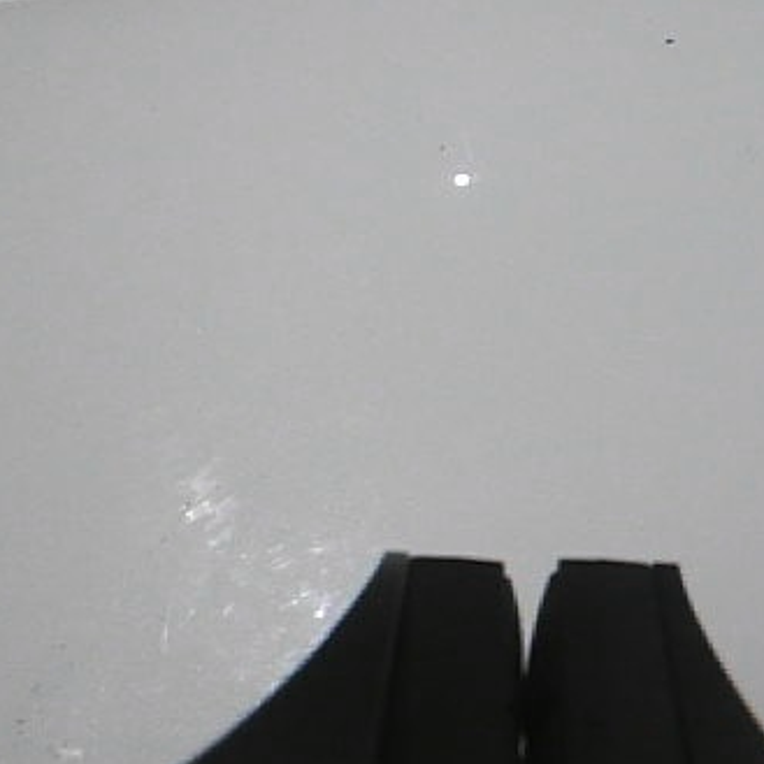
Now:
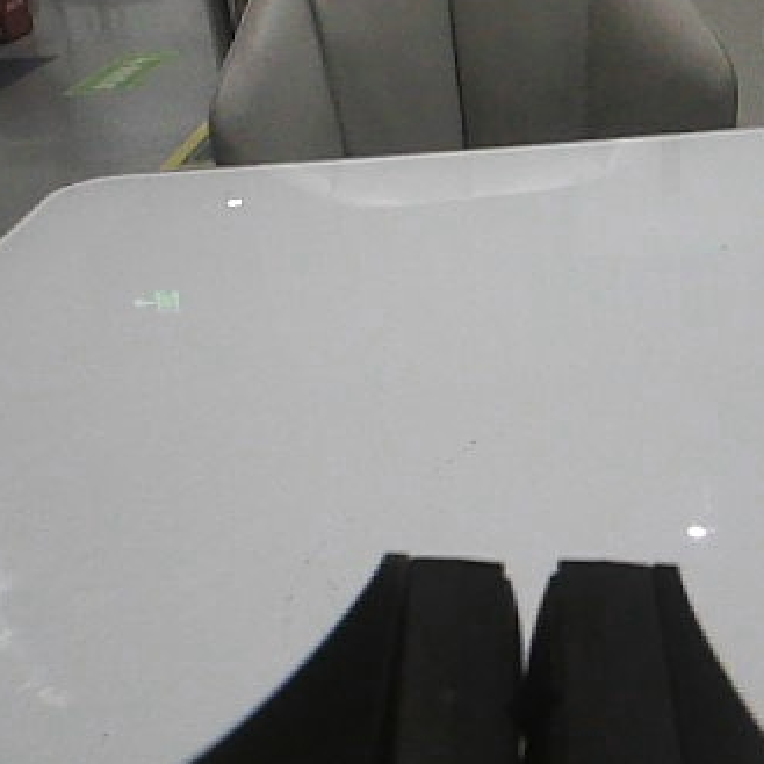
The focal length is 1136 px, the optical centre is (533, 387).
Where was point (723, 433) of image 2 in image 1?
[457, 460]
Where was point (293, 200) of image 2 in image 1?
out of view
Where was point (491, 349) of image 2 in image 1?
[199, 342]
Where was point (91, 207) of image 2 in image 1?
out of view
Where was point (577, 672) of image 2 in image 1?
on the gripper
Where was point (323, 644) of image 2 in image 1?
on the gripper
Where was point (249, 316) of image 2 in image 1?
out of view
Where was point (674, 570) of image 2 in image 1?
on the gripper
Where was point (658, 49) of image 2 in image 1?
out of view
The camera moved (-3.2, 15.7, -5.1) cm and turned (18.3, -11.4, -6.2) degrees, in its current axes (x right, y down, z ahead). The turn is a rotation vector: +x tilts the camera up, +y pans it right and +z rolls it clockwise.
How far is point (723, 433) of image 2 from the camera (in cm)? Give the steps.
Match in image 1: (457, 460)
Lens distortion: small
With the camera's turn undone = (457, 460) rotated by (-18.3, 11.4, 6.2) degrees = (659, 851)
Disparity in y = 851 - 433 = 418 px
Pixels from centre = 851 - 387 = 464 px
Depth = (focal length · move down - pixels from centre · move ahead) / disparity = (1136 · 15.7 - 464 · (-5.1)) / 418 = (17835.2 - (-2366.4)) / 418 = 20201.6 / 418 = 48.3 cm
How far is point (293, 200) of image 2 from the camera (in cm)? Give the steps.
Match in image 1: out of view, so can't triangulate
Depth by eye ≈ 81.3 cm
